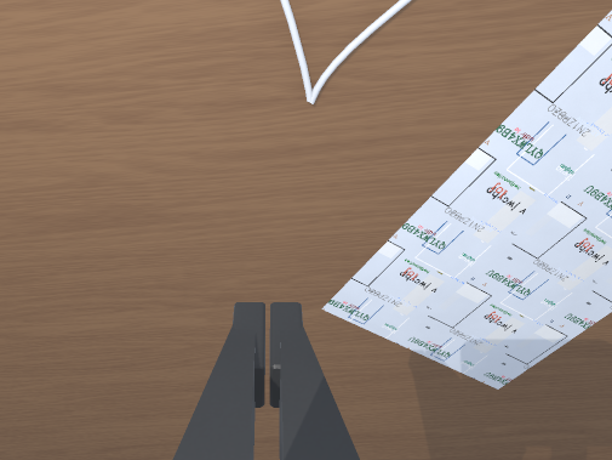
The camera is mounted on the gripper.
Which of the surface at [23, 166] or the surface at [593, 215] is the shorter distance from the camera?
surface at [23, 166]

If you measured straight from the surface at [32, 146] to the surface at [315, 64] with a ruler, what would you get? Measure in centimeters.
19.5

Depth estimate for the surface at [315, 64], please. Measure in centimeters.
28.9

